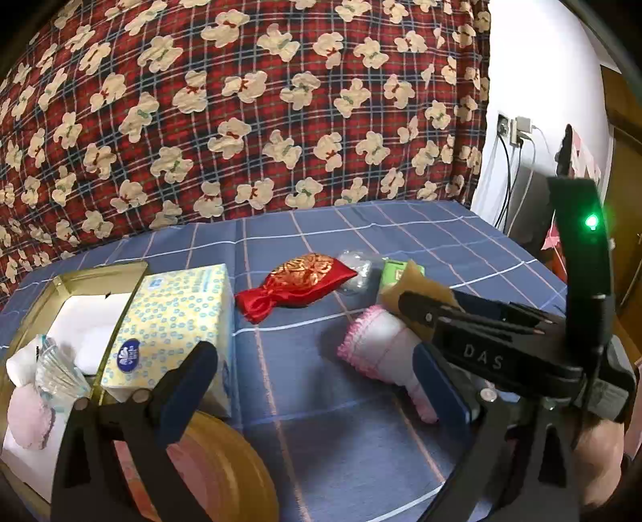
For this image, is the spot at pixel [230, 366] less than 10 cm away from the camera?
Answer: No.
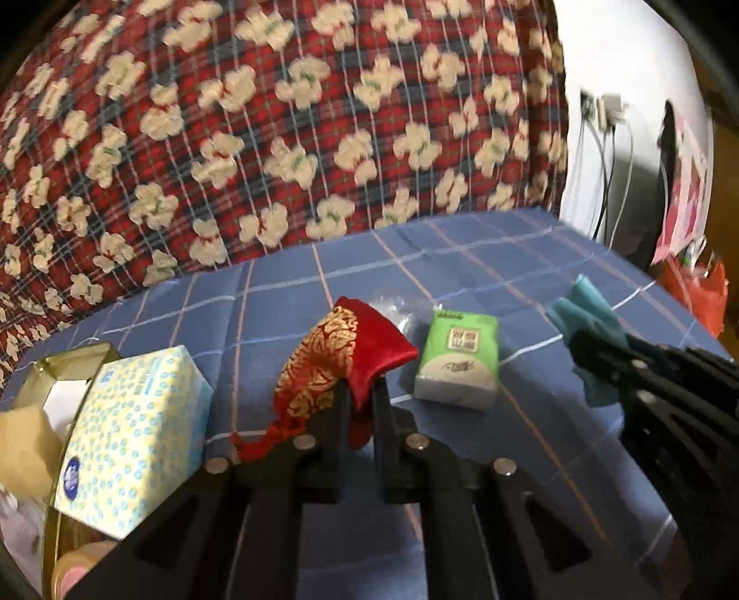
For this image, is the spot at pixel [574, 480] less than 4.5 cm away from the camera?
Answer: No.
